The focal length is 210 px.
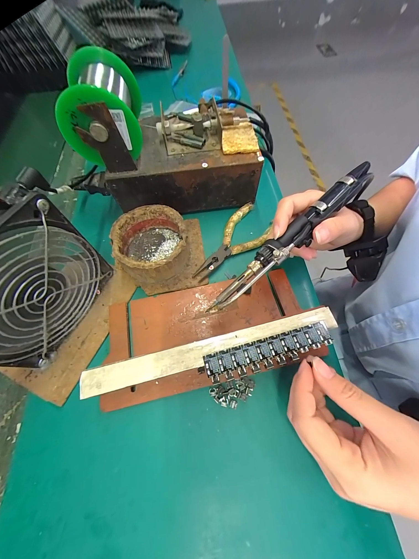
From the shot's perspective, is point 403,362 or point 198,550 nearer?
point 198,550

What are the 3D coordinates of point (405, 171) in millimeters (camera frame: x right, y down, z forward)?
(273, -150, 286)

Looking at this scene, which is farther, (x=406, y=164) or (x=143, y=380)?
(x=406, y=164)

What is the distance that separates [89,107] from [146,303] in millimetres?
180

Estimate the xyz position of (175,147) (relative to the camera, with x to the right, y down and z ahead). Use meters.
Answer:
(-0.040, -0.153, 0.238)

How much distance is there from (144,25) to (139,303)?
2.042 feet

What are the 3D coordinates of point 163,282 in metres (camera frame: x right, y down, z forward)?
(-0.054, 0.003, 0.240)

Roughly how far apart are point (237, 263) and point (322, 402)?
0.530 feet

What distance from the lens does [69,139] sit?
192 mm

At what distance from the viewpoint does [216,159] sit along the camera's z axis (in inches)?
9.15

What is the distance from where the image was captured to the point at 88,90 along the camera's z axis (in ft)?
0.532

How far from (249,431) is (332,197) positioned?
8.91 inches

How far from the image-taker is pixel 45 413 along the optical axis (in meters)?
0.191

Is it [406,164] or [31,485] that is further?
[406,164]

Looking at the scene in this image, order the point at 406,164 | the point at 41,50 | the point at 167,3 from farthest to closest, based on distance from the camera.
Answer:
the point at 167,3
the point at 41,50
the point at 406,164

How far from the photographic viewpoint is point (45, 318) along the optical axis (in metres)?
0.181

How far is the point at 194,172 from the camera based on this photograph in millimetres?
231

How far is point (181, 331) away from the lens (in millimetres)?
212

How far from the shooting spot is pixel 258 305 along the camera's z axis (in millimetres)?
221

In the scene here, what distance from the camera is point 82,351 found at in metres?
0.211

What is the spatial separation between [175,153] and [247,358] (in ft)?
0.759

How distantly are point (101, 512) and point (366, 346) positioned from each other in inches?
11.26

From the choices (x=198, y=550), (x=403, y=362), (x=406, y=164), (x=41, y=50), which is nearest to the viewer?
(x=198, y=550)
